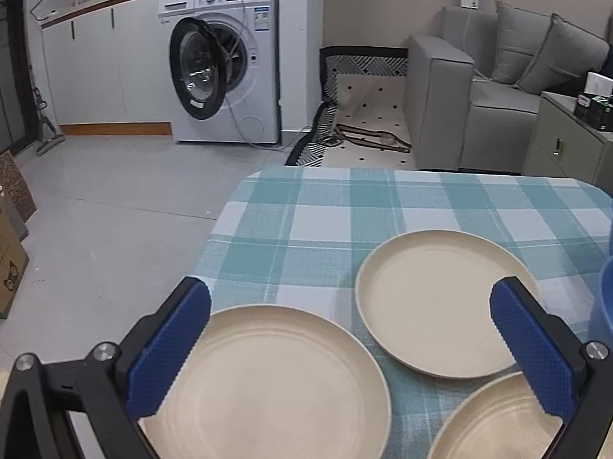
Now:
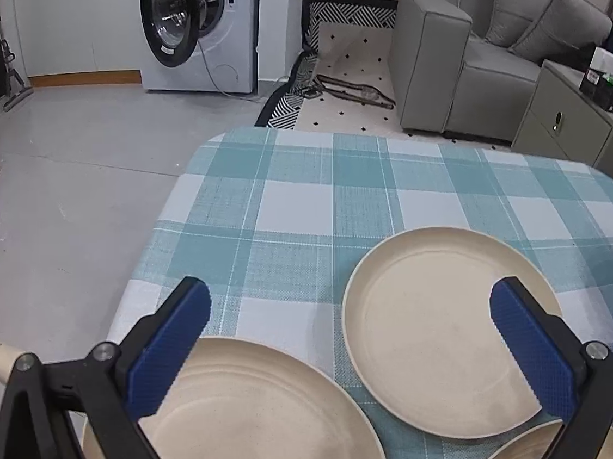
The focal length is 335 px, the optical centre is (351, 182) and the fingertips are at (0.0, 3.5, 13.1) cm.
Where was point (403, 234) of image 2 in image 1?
[403, 236]
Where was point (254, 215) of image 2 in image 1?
[288, 228]
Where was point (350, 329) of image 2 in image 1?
[363, 304]
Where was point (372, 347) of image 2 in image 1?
[381, 316]
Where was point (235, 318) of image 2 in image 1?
[274, 299]
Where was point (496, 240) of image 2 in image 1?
[484, 239]
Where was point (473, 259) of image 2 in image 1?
[464, 255]
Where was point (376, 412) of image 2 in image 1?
[384, 363]
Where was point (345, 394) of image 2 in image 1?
[361, 348]
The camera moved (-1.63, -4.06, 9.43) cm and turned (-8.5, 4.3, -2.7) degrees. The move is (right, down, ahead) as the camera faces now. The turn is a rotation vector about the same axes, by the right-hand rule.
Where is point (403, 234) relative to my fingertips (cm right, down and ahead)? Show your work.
Match in image 1: (403, 236)
Lens distortion: small
Corrected for the turn = (403, 236) rotated by (8.5, -4.3, 2.7) degrees = (376, 187)
Shift in y = 187 − 234 = -47 px
Pixels from centre = 187 − 182 = 5 px
Depth = (focal length × move down − pixels from centre × move ahead) / shift = (335 × (-4.06) − 5 × 9.43) / (-47) = (-1360.1 − 47.15) / (-47) = -1407.25 / (-47) = 29.9 cm
Right of the camera = (x − centre x) × depth / focal length = (403 − 351) × 29.9 / 335 = 4.6 cm
Down from the camera = (y − centre y) × depth / focal length = (234 − 182) × 29.9 / 335 = 4.6 cm
From the fingertips = (right, down, depth) − fingertips = (4.6, 4.6, 29.9) − (0.0, 3.5, 13.1) = (4.6, 1.1, 16.8) cm
Between the fingers? no
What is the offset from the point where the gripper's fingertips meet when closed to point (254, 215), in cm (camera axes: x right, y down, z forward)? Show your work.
Match in image 1: (288, 228)
Lens distortion: small
Corrected for the turn = (288, 228) rotated by (8.5, -4.3, 2.7) degrees = (261, 175)
Shift in y = 175 − 215 = -40 px
Pixels from centre = 175 − 182 = -7 px
Depth = (focal length × move down − pixels from centre × move ahead) / shift = (335 × (-4.06) − (-7) × 9.43) / (-40) = (-1360.1 − (-66.01)) / (-40) = -1294.09 / (-40) = 32.4 cm
Right of the camera ≈ -9.7 cm
Down from the camera ≈ 3.3 cm
From the fingertips = (right, down, depth) − fingertips = (-9.7, 3.3, 32.4) − (0.0, 3.5, 13.1) = (-9.7, -0.2, 19.3) cm
Between the fingers? no
